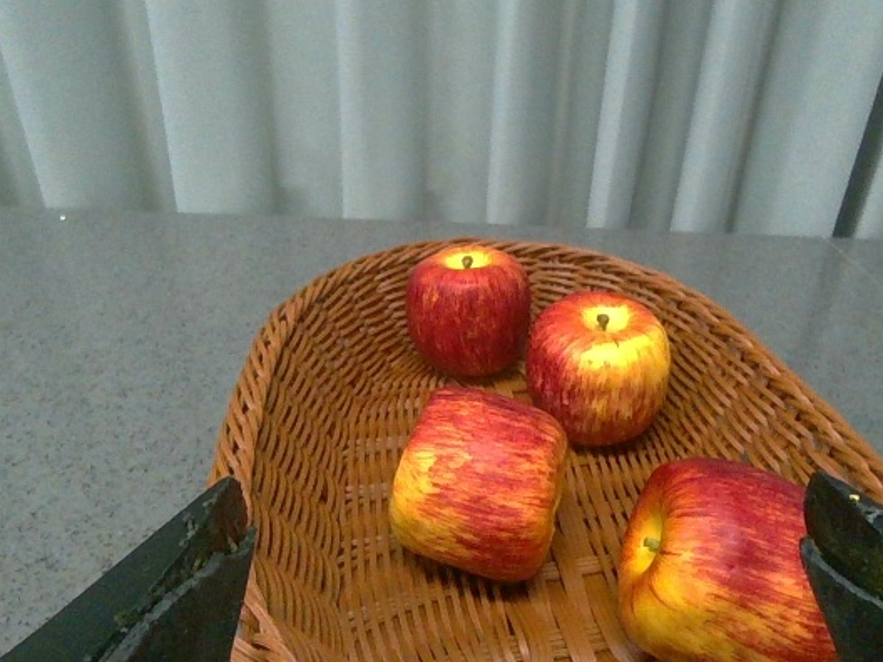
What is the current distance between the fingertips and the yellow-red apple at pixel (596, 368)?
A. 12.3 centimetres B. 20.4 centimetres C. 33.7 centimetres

B. 20.4 centimetres

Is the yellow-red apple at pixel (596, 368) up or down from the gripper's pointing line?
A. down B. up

A. down

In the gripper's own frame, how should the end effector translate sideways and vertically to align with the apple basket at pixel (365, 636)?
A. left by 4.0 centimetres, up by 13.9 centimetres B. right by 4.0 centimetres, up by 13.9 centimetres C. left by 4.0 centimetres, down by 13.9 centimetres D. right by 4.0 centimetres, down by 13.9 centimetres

C. left by 4.0 centimetres, down by 13.9 centimetres

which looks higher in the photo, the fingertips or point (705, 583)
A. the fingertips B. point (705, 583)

A. the fingertips

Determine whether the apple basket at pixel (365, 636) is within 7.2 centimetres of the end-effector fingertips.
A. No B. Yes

A. No

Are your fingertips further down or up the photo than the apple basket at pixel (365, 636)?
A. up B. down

A. up

